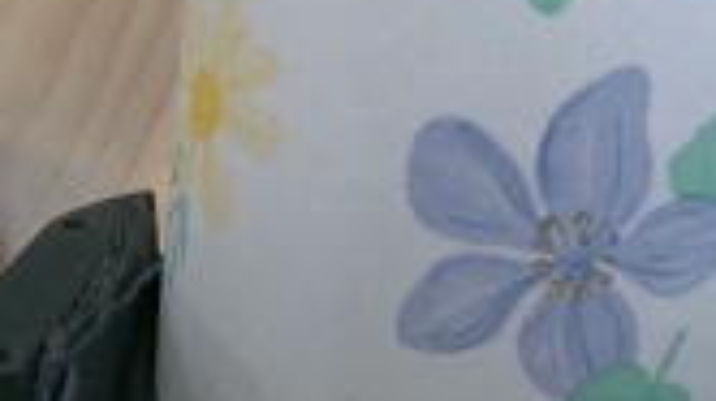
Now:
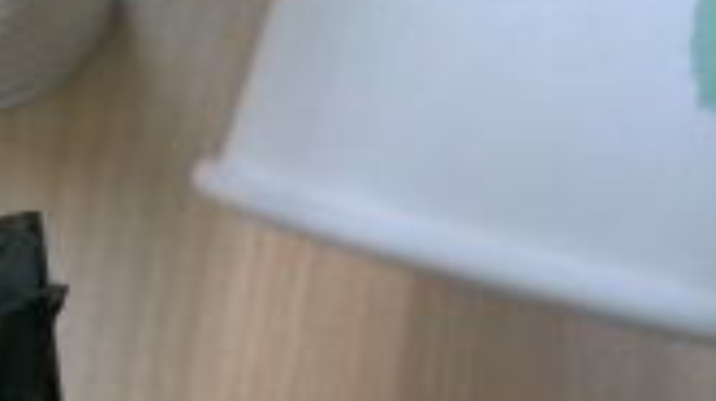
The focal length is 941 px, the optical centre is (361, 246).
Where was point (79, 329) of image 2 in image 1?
out of view
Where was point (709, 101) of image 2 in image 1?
moved
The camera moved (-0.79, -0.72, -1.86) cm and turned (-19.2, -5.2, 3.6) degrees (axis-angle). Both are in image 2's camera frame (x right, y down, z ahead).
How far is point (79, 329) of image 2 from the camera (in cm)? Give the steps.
Same point in image 1: out of view, so can't triangulate
Depth by eye ≈ 20.9 cm
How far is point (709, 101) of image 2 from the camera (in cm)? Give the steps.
Same point in image 1: it moved, so can't triangulate
Depth by eye ≈ 7.8 cm
